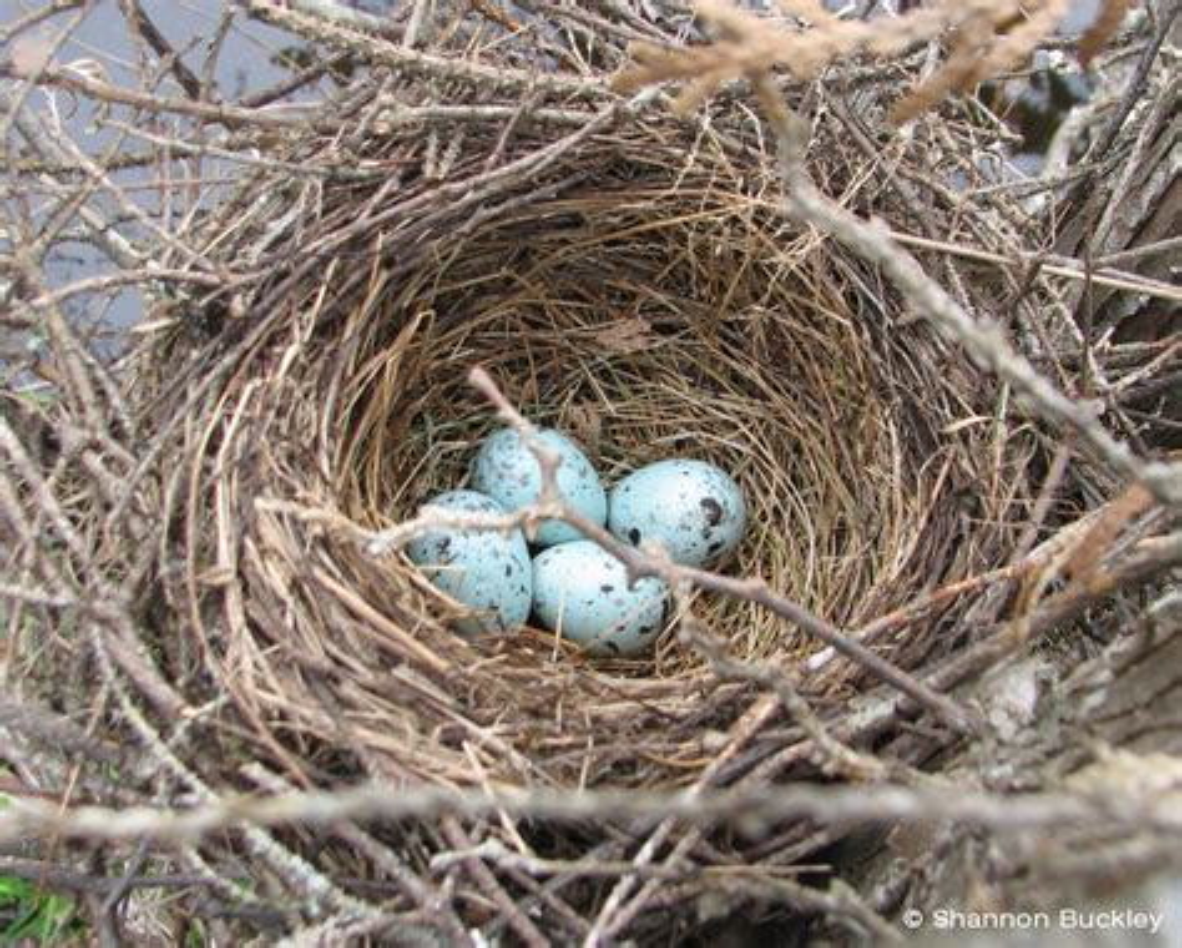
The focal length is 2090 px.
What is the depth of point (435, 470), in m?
0.354
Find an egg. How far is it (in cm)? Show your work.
Location: (477, 565)
Opposite edges: (435, 500), (519, 627)
Apparent span = sqrt((519 - 435)^2 + (627 - 500)^2) = 152 px
Physical span: about 2.4 cm
Depth = focal length * physical span / apparent span = 2090 * 2.4 / 152 = 33.0 cm
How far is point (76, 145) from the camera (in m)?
0.316
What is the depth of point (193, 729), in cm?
27.1
